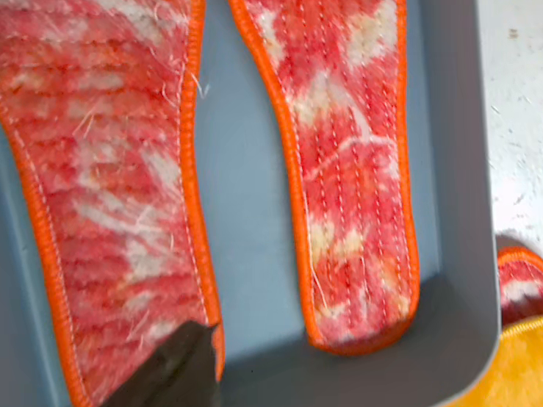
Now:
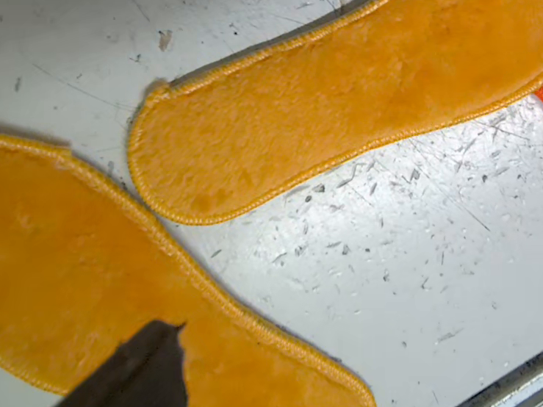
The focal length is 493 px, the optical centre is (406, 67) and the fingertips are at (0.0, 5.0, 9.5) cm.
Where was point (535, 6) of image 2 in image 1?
[518, 397]
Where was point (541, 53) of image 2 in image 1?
out of view
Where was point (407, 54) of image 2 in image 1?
out of view
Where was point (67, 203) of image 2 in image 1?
out of view
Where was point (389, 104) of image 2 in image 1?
out of view
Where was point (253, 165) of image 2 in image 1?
out of view
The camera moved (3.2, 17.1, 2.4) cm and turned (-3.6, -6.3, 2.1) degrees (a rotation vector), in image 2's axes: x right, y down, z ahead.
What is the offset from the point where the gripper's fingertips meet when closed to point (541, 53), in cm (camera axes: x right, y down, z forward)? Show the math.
In image 1: out of view, so can't triangulate
Depth by eye ≈ 24.3 cm
Right of the camera = (x − centre x) × depth / focal length = (541 − 406) × 24.3 / 493 = 6.7 cm
Down from the camera = (y − centre y) × depth / focal length = (53 − 67) × 24.3 / 493 = -0.7 cm
Offset = (right, down, depth) − fingertips = (6.7, -0.7, 24.3) − (0.0, 5.0, 9.5) = (6.7, -5.7, 14.8) cm
Is that point where the fingertips would close? no
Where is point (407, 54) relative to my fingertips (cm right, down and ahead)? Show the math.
In image 1: out of view, so can't triangulate
Depth by eye ≈ 22.8 cm
Right of the camera = (x − centre x) × depth / focal length = (407 − 406) × 22.8 / 493 = 0.0 cm
Down from the camera = (y − centre y) × depth / focal length = (54 − 67) × 22.8 / 493 = -0.6 cm
Offset = (right, down, depth) − fingertips = (0.0, -0.6, 22.8) − (0.0, 5.0, 9.5) = (0.0, -5.6, 13.3) cm
Is that point where the fingertips would close? no
